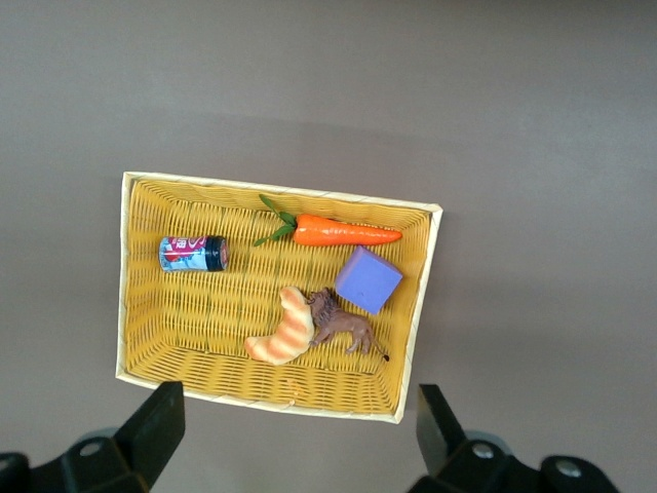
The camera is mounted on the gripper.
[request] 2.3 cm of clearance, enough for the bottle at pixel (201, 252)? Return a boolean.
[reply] false
